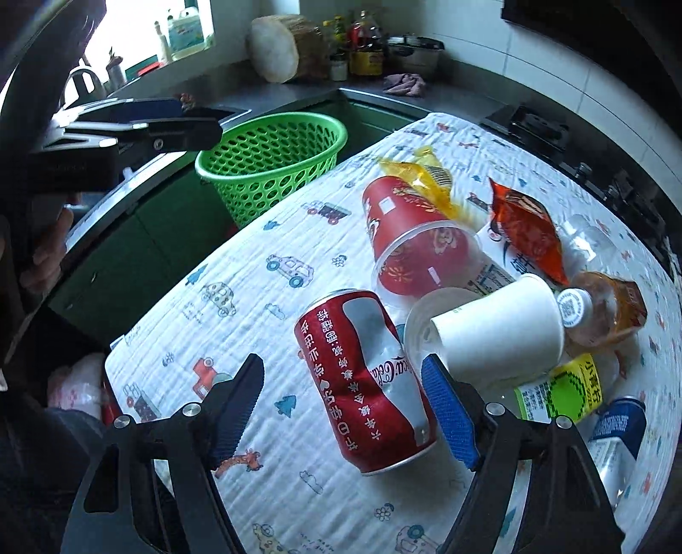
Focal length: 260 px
Input: Q: distance between the spot at pixel 387,370 and the spot at pixel 499,327?
Options: 13.6 centimeters | 7.5 centimeters | 24.5 centimeters
Output: 7.5 centimeters
Input: Compare the depth of the spot at pixel 340,202 and the spot at pixel 387,370; which is closer to the camera?
Options: the spot at pixel 387,370 | the spot at pixel 340,202
Output: the spot at pixel 387,370
Input: Please tell me whether the spot at pixel 499,327 or the spot at pixel 384,235 is farther from the camera.
Options: the spot at pixel 384,235 | the spot at pixel 499,327
Output: the spot at pixel 384,235
Input: Going by depth from the camera, is the spot at pixel 261,291 the nearer one relative to the spot at pixel 191,252?
Options: Yes | No
Output: Yes
